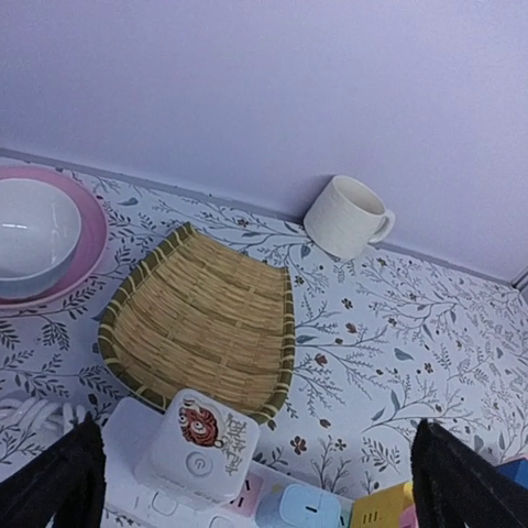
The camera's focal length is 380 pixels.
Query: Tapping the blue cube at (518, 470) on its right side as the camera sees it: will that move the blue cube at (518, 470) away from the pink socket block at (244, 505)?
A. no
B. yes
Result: A.
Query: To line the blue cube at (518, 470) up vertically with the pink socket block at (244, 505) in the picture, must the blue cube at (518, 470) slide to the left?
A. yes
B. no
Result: A.
